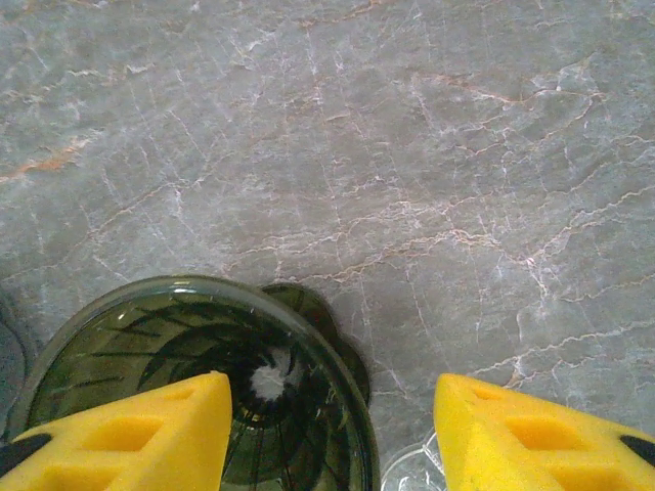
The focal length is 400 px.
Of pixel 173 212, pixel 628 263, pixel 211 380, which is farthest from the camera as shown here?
pixel 173 212

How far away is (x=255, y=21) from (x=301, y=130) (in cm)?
6.1

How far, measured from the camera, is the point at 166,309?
0.389ft

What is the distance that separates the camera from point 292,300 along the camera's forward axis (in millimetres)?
184

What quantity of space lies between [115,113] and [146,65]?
0.096ft

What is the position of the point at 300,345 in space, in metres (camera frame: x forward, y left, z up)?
(0.104, 0.008, -0.027)

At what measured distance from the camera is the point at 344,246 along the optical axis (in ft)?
0.61

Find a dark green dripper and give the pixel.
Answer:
(297, 419)

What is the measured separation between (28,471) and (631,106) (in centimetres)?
23.0

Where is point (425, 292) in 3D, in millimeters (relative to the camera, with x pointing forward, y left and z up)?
(182, -42, -23)

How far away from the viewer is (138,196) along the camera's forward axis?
20.2cm

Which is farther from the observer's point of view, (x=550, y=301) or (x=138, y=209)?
(x=138, y=209)

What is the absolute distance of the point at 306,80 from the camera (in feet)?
0.64

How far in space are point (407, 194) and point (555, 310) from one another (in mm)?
82

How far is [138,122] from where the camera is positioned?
0.20 metres

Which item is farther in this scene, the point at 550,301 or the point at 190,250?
the point at 190,250

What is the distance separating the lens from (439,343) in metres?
0.18

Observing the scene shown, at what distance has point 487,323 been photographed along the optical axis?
17.7cm
